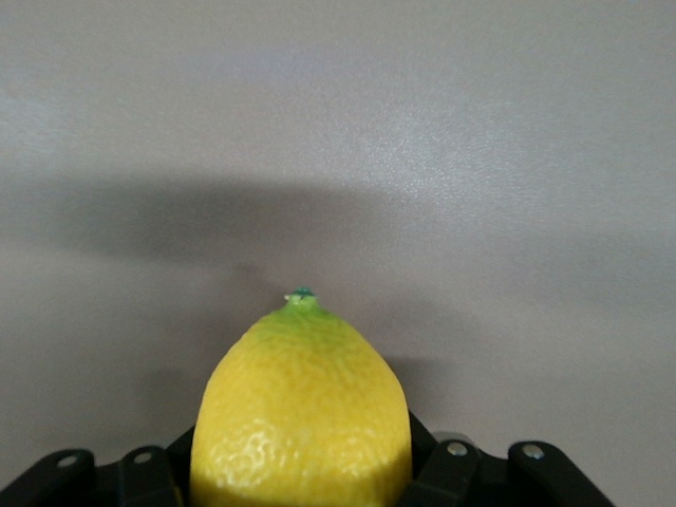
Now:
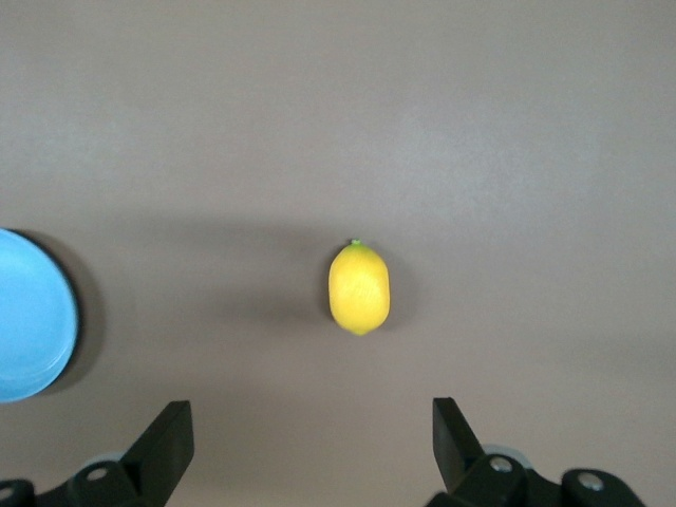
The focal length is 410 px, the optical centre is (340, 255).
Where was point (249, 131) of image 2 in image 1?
out of view
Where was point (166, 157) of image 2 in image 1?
out of view
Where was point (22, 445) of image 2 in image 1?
out of view
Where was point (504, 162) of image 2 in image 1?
out of view
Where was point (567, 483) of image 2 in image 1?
on the gripper
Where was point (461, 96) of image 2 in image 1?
out of view
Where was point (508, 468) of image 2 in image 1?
on the gripper
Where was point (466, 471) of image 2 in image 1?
on the gripper
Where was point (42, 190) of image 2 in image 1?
out of view
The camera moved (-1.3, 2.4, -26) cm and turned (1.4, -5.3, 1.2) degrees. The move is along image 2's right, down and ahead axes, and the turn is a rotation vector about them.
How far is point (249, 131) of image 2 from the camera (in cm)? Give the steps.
Same point in image 1: out of view, so can't triangulate
Depth by eye: about 42.1 cm
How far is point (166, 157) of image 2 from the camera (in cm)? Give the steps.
Same point in image 1: out of view, so can't triangulate
Depth by eye: about 43.1 cm
